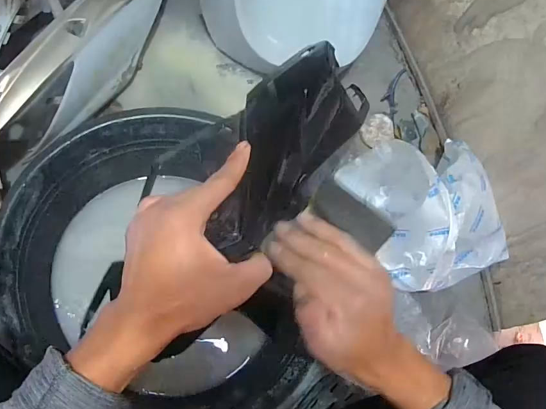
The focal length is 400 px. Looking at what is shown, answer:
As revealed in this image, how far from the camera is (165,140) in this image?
57.5 cm

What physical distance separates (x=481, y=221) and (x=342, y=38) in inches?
18.56

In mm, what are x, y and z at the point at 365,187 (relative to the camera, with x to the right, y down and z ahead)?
(176, -30, 737)

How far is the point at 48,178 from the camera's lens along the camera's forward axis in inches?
19.37

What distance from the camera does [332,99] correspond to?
1.160 feet

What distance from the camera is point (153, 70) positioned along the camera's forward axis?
797mm

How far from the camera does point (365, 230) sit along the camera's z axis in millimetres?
309

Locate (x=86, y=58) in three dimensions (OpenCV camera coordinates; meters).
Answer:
(-0.323, -0.248, 0.593)

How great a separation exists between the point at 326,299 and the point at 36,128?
2.194 feet

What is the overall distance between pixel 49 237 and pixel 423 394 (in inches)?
20.98

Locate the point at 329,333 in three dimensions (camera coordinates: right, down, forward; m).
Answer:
(0.042, 0.096, 0.278)

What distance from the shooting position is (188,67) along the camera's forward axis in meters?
0.80

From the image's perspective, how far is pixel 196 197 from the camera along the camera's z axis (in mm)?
265

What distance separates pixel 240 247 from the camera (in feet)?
0.89

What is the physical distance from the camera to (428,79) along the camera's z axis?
3.012ft
